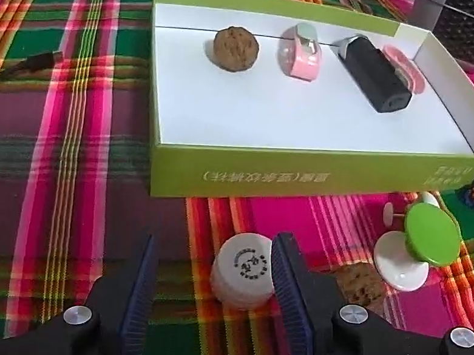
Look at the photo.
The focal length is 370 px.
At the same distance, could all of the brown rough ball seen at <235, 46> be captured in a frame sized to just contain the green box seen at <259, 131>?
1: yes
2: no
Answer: 1
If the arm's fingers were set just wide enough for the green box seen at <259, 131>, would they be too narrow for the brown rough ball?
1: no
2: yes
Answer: 1
